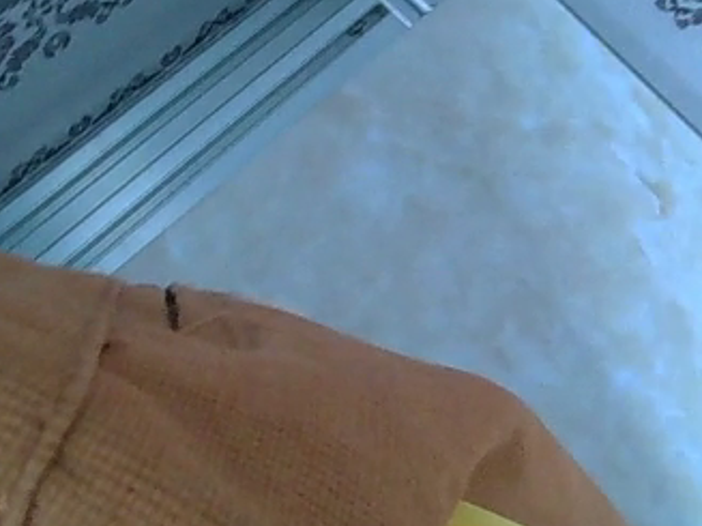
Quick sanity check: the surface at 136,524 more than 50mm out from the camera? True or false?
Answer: true
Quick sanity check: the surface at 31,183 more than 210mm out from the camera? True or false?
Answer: true
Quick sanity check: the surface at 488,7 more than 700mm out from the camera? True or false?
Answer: false
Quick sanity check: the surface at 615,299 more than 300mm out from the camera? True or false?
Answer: true
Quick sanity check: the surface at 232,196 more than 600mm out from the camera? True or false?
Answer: false
